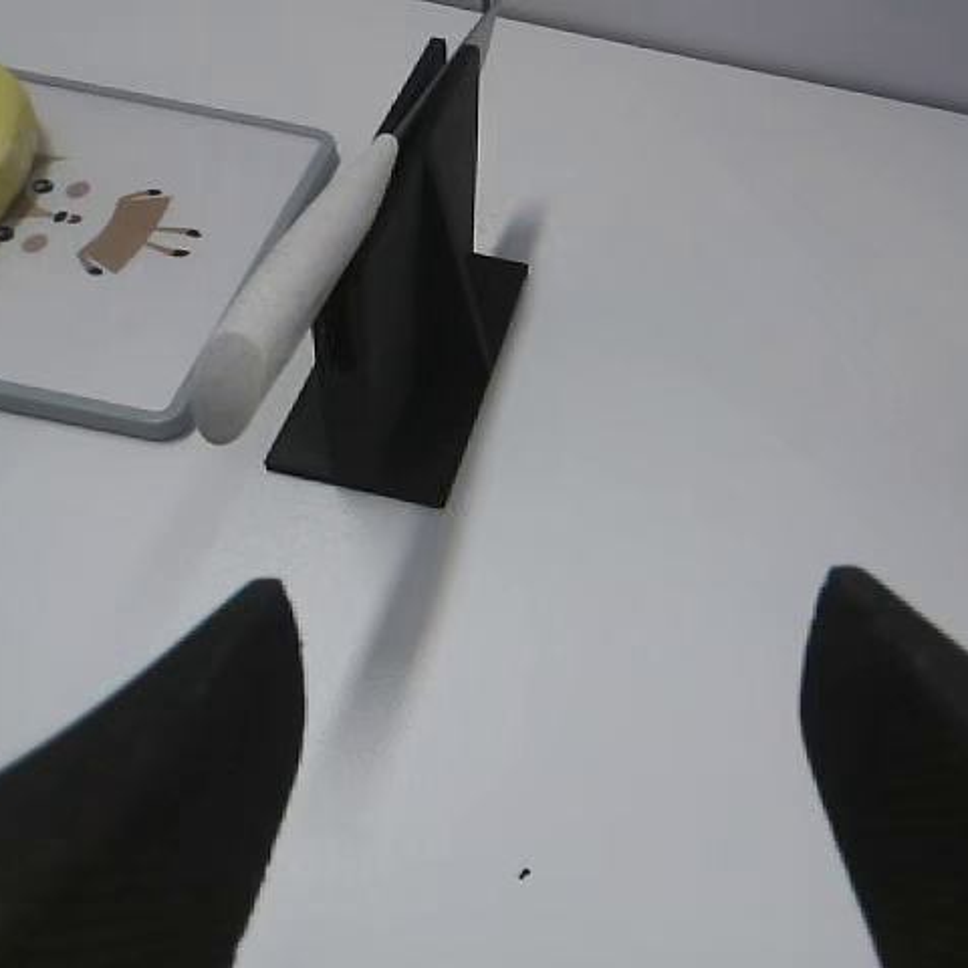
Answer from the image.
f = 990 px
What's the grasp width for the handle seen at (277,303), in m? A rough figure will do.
0.02 m.
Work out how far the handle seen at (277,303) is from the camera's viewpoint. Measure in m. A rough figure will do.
0.27 m.
